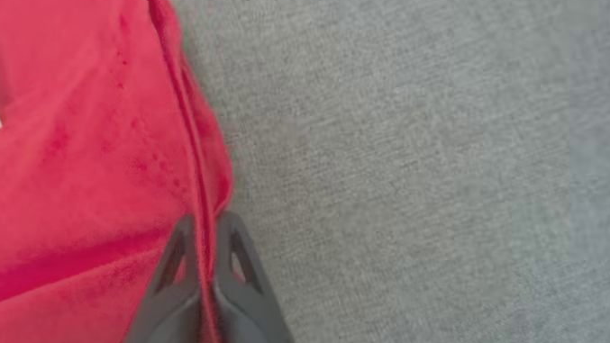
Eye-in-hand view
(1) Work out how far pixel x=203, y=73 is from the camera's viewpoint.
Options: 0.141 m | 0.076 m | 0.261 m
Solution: 0.141 m
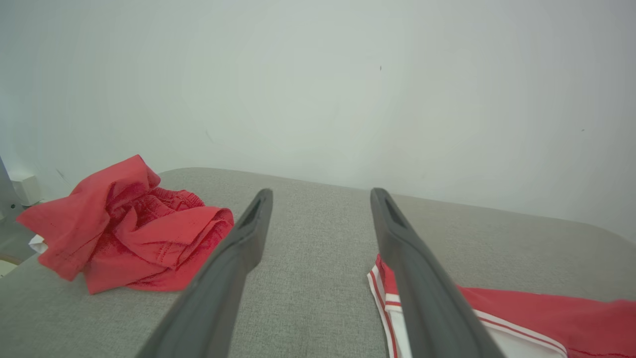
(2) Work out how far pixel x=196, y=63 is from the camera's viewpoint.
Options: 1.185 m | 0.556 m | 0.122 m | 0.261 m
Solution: 0.556 m
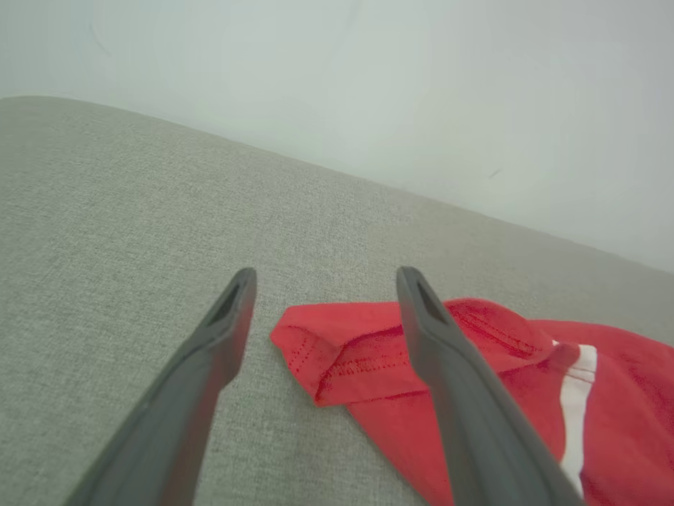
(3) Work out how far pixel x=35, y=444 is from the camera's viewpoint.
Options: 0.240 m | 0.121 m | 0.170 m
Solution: 0.121 m
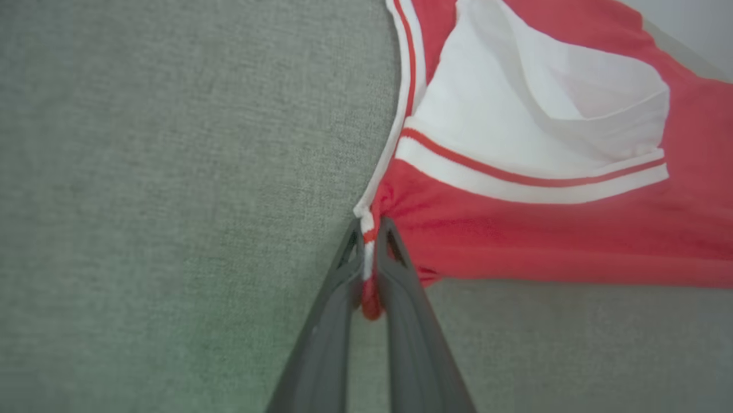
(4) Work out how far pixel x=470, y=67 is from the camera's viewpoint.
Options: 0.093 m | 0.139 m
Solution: 0.139 m
